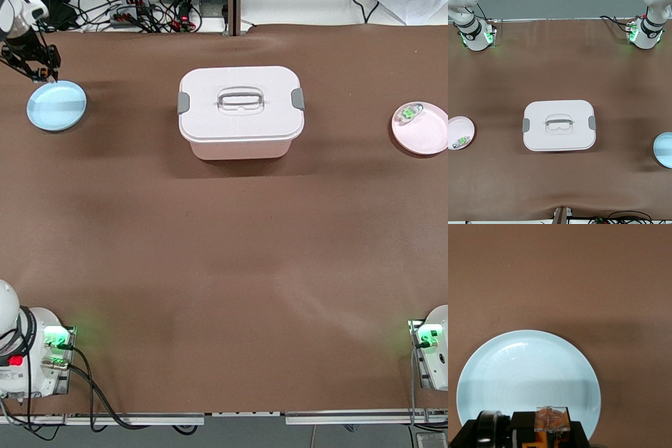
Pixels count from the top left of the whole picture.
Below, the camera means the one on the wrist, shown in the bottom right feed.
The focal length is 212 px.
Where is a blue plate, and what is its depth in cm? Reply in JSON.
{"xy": [524, 371], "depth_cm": 27.5}
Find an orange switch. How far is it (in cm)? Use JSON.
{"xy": [540, 438], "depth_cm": 13.4}
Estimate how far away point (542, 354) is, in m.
0.270
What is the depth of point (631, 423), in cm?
28.4
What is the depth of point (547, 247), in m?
0.264
